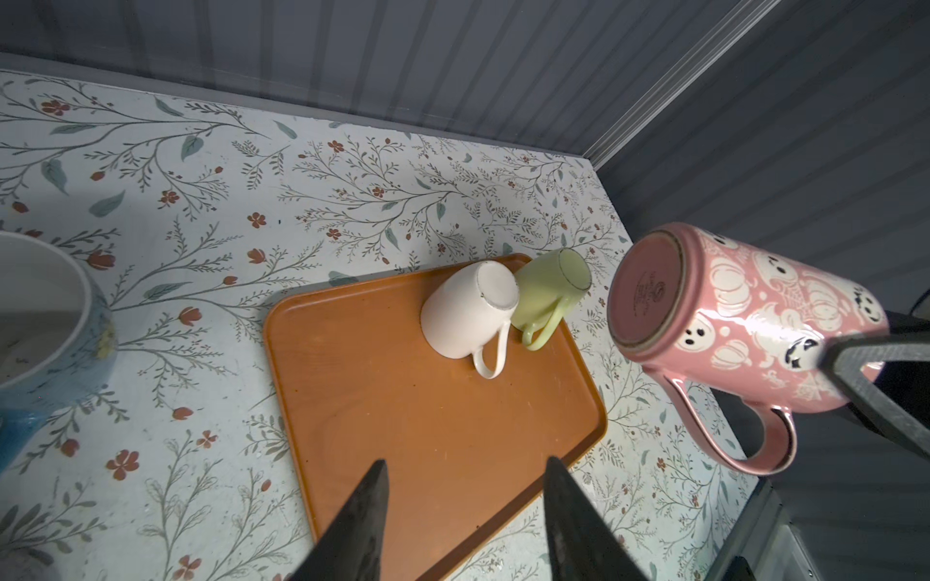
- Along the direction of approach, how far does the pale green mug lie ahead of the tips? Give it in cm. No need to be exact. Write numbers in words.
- twenty-eight centimetres
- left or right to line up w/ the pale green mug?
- right
